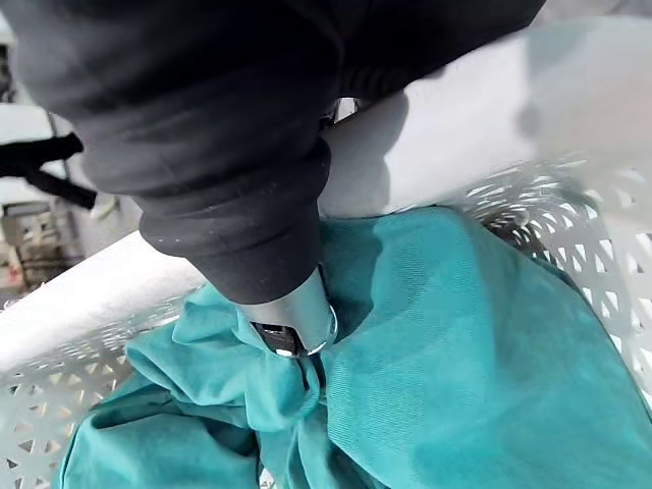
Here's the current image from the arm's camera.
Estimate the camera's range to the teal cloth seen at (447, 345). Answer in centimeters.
It's about 9.0 cm away.
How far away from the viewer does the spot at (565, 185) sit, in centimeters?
Looks like 8.8 cm.
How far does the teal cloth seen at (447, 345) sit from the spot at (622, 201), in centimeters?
My estimate is 6.3 cm.
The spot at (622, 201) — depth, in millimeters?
The depth is 84 mm.
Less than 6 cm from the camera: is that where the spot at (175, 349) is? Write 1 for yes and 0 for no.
0
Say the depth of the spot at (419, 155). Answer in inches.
The spot at (419, 155) sits about 2.7 in away.
